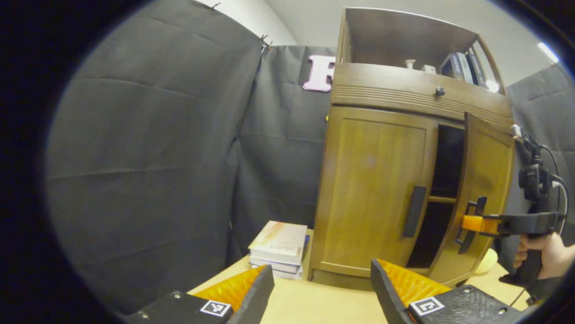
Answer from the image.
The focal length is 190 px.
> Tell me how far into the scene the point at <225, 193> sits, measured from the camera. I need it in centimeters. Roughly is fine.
Estimated at 100cm.
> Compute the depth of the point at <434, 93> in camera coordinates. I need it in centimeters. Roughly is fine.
It's about 36cm away.
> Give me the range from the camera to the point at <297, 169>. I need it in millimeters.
The point at <297, 169> sits about 1078mm away.
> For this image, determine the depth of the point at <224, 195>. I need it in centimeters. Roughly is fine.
The camera is 99cm from the point at <224, 195>.
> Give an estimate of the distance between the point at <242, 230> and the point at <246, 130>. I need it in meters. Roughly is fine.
That's roughly 0.74m.
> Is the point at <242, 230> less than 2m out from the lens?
Yes.
